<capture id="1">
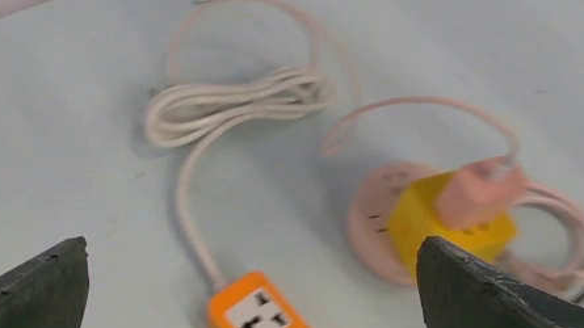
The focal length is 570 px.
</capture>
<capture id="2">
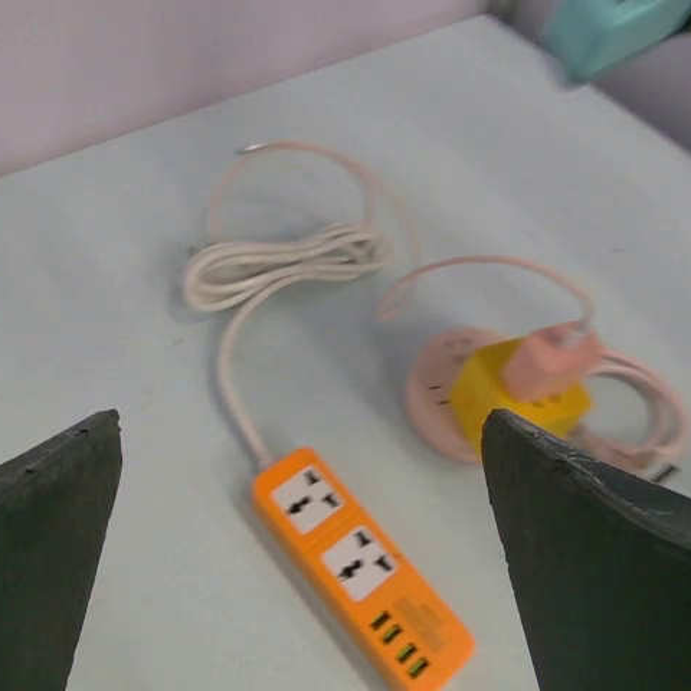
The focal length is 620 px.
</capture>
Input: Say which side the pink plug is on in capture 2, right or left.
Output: Right.
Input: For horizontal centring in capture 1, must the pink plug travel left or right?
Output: Left.
